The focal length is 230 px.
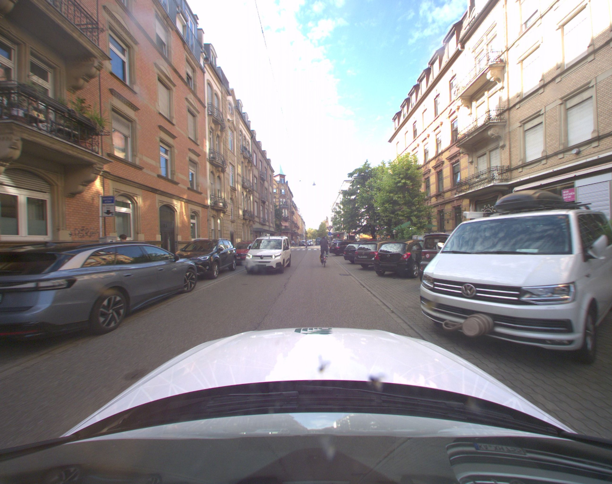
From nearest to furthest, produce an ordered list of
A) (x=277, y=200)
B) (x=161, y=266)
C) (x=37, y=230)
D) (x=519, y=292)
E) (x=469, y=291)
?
(x=519, y=292) < (x=469, y=291) < (x=161, y=266) < (x=37, y=230) < (x=277, y=200)

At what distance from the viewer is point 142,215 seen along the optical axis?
10.8 metres

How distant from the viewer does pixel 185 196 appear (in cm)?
1432

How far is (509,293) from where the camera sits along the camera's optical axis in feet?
9.22

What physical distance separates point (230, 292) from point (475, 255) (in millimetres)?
6060

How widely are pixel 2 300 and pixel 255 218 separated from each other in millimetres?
28234

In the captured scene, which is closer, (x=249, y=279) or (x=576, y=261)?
(x=576, y=261)

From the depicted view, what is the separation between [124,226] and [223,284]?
6.19m

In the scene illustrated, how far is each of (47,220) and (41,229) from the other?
1.22ft

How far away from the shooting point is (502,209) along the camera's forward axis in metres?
4.49

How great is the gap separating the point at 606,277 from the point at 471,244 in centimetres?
183

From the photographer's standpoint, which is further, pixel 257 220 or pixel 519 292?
pixel 257 220

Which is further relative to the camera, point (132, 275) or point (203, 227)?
point (203, 227)

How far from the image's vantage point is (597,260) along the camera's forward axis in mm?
3422

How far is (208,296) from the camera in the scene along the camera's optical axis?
21.0 ft

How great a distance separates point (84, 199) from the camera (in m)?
7.90

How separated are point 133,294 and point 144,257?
0.92 m

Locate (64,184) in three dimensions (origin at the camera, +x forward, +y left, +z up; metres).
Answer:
(7.25, 7.79, 1.74)

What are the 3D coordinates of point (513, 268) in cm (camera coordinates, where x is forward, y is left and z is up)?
(295, -263, -35)

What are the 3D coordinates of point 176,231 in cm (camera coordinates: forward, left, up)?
(1349, 789, 54)

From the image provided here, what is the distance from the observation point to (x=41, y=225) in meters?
7.10

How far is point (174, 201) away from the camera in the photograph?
13242 millimetres

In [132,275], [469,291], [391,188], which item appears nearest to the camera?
[469,291]
